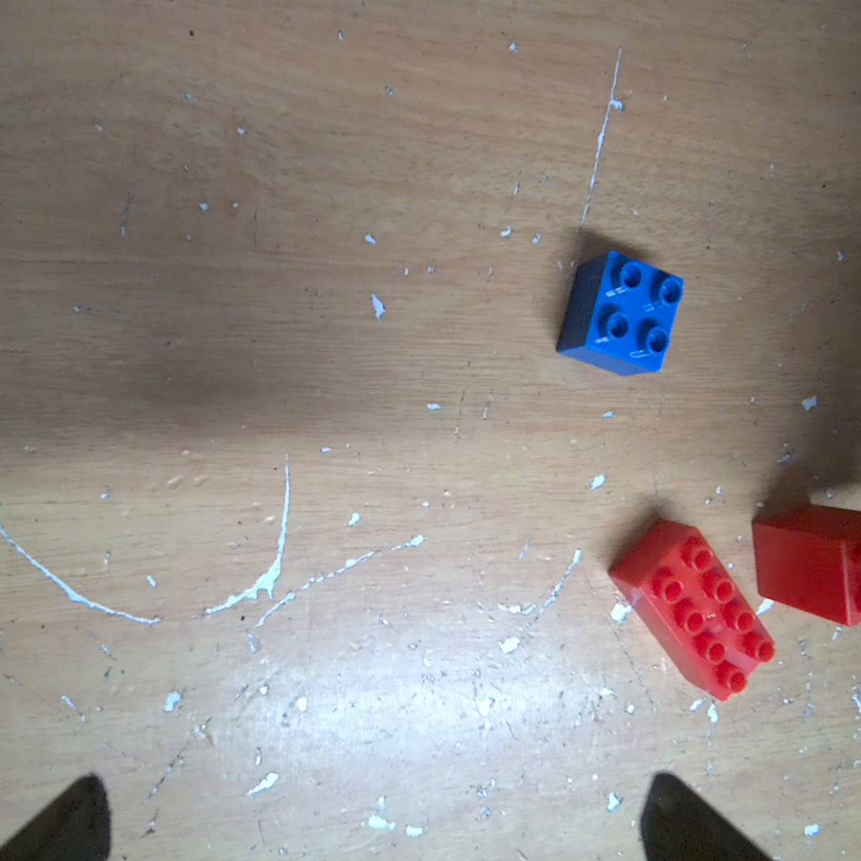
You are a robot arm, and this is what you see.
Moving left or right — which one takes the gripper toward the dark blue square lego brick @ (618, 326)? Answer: right
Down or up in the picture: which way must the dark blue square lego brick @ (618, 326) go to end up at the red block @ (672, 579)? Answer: down
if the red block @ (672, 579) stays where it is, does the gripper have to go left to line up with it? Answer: No
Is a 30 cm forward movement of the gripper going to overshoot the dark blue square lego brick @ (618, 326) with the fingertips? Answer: Yes
